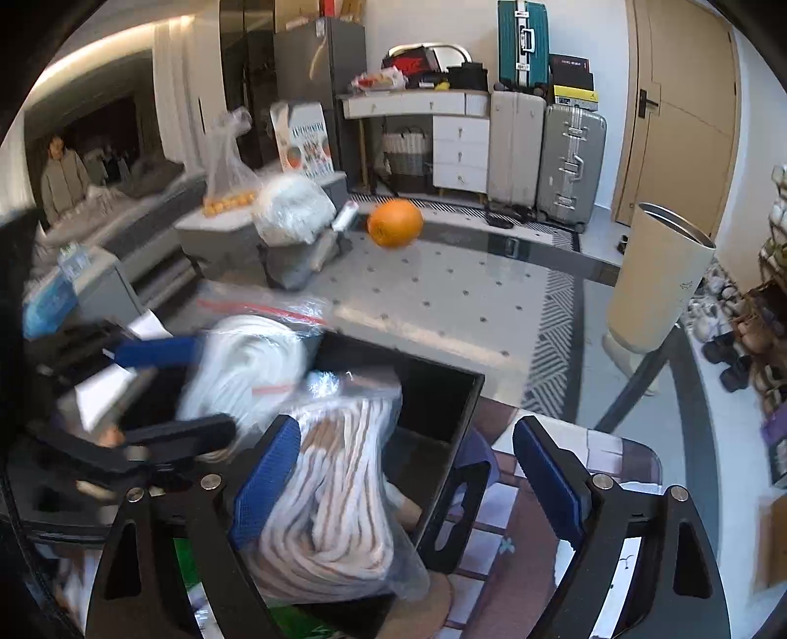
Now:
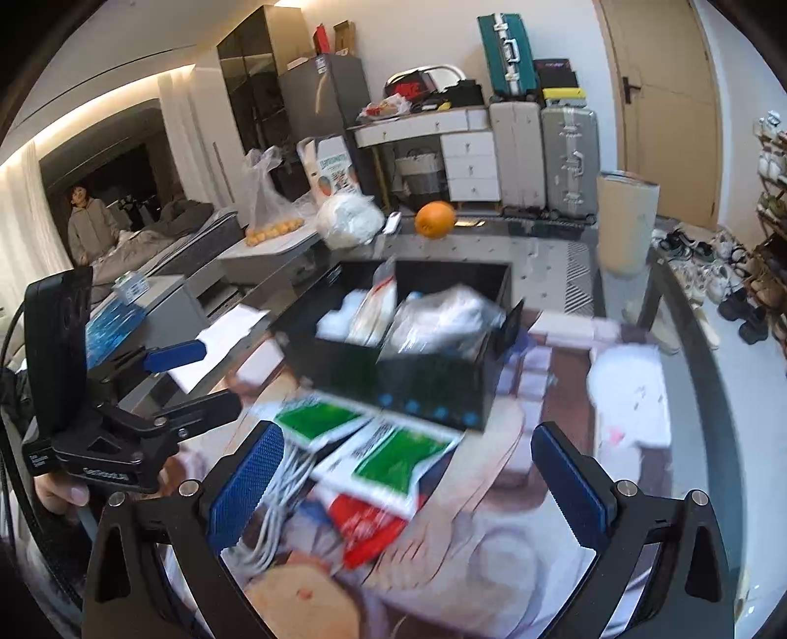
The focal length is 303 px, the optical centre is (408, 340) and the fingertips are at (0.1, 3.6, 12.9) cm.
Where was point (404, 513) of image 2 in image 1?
out of view
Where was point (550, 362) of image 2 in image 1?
[511, 516]
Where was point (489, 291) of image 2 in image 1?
[440, 403]
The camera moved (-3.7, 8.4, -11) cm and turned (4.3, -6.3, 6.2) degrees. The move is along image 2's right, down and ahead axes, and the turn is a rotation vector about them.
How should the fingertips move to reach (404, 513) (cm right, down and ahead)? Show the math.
Match in image 1: out of view, so can't triangulate
Depth by eye ≈ 14.5 cm
Right of the camera ≈ -0.2 cm
Down from the camera ≈ 9.4 cm
From the fingertips = (right, down, depth) - fingertips = (-0.2, 9.4, 14.5) - (0.1, 3.6, 12.9) = (-0.3, 5.8, 1.6) cm
Would the fingertips close on that exact spot? no
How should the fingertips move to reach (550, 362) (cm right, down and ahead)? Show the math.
Match in image 1: (511, 516)
Lens distortion: too large to triangulate
Depth by eye ≈ 24.3 cm
Right of the camera ≈ 12.4 cm
Down from the camera ≈ 1.9 cm
From the fingertips = (right, down, depth) - fingertips = (12.4, 1.9, 24.3) - (0.1, 3.6, 12.9) = (12.3, -1.7, 11.4) cm
Would the fingertips close on that exact spot? no
